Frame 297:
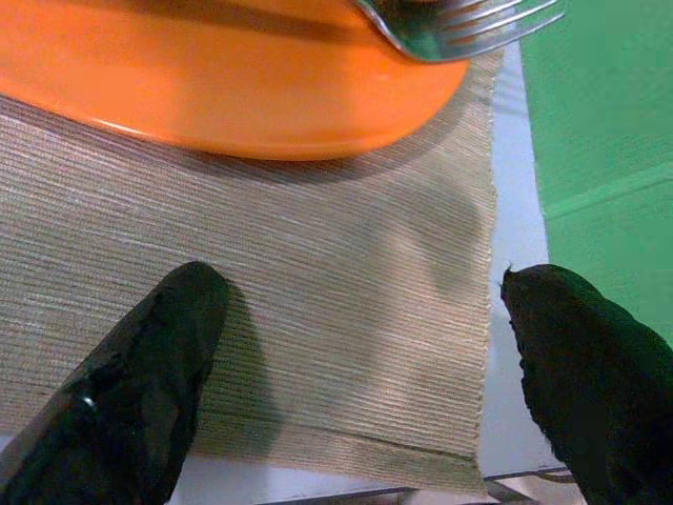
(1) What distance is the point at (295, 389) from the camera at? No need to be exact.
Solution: The depth of the point at (295, 389) is 101 millimetres.
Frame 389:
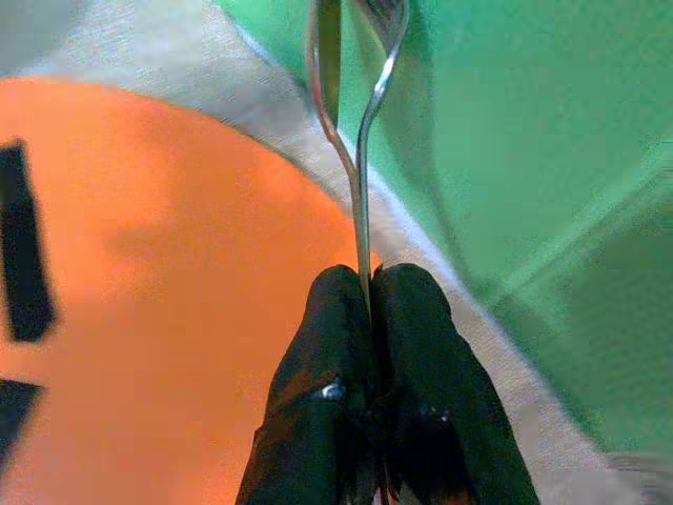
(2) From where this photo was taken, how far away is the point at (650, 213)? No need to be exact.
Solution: The camera is separated from the point at (650, 213) by 96 millimetres.
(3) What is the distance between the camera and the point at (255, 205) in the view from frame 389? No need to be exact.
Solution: The z-distance from the camera to the point at (255, 205) in the view from frame 389 is 188 millimetres.
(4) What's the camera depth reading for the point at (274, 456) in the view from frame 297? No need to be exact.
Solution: The depth at the point at (274, 456) in the view from frame 297 is 95 millimetres.
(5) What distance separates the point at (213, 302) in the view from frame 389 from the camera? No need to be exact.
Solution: Looking through the camera, the point at (213, 302) in the view from frame 389 is about 163 millimetres away.
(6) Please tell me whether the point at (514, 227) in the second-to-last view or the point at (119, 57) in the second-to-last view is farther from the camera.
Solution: Checking the point at (514, 227) in the second-to-last view against the point at (119, 57) in the second-to-last view, the farther from the camera turns out to be the point at (514, 227) in the second-to-last view.
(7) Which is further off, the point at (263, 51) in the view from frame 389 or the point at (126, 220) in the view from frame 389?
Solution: Seen from the camera, of the point at (263, 51) in the view from frame 389 and the point at (126, 220) in the view from frame 389 the further one is the point at (263, 51) in the view from frame 389.
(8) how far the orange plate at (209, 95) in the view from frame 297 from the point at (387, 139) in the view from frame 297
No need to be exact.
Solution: The straight-line distance between the orange plate at (209, 95) in the view from frame 297 and the point at (387, 139) in the view from frame 297 is 48 millimetres.
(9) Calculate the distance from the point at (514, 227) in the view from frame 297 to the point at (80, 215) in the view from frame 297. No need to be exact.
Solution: The 3D distance between the point at (514, 227) in the view from frame 297 and the point at (80, 215) in the view from frame 297 comes to 131 millimetres.
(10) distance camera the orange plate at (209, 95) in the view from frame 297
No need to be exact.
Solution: The orange plate at (209, 95) in the view from frame 297 has a depth from the camera of 101 millimetres.
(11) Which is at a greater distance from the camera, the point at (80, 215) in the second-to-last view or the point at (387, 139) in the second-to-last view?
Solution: Of the two, the point at (80, 215) in the second-to-last view and the point at (387, 139) in the second-to-last view, the farther is the point at (387, 139) in the second-to-last view.
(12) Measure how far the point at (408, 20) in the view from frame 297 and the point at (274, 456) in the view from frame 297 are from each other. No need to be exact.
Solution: distance from the point at (408, 20) in the view from frame 297 to the point at (274, 456) in the view from frame 297 is roughly 128 millimetres
